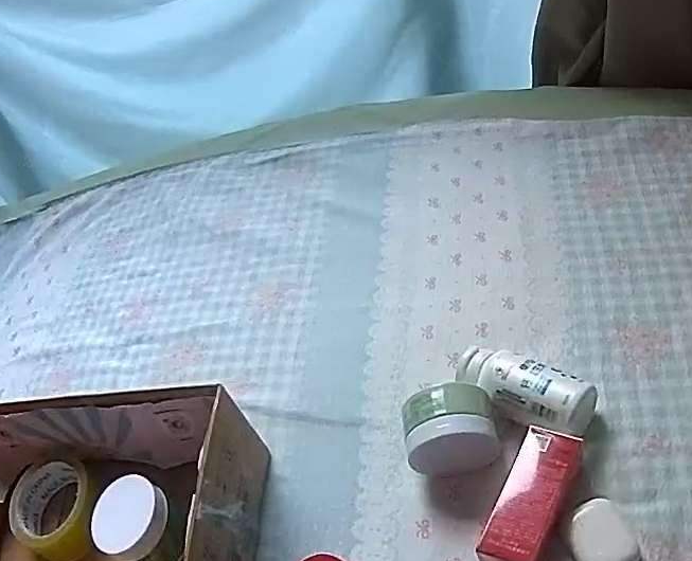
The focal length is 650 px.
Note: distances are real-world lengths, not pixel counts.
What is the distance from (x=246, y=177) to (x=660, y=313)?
1.738ft

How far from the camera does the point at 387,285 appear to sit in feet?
2.045

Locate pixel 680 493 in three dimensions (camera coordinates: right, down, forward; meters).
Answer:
(0.235, 0.144, 0.396)

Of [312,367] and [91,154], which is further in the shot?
[91,154]

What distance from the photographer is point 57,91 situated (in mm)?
1158

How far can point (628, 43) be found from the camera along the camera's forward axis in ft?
2.459

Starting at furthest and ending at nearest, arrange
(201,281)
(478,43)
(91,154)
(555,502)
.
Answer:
(91,154), (478,43), (201,281), (555,502)

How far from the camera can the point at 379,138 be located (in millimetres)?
798

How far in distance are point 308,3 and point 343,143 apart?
1.135ft

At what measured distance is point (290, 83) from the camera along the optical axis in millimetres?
1106

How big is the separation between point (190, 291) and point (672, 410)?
1.652 ft

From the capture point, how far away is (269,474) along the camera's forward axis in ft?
1.702

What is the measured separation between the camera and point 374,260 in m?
0.653

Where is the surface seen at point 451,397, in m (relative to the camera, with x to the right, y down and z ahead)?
(0.074, 0.082, 0.445)

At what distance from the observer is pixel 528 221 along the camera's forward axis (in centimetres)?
63.1

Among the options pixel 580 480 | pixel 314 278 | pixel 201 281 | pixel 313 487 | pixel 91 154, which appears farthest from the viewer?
pixel 91 154

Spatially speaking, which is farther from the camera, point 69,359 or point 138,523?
point 69,359

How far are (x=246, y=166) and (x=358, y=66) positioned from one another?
34.2 centimetres

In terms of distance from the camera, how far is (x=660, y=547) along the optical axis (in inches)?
14.77

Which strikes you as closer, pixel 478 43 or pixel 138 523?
pixel 138 523

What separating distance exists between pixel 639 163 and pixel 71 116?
1041 mm

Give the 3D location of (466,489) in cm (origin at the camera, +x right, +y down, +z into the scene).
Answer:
(8.8, 15.4, 45.6)

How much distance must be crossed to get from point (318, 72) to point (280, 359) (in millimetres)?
651
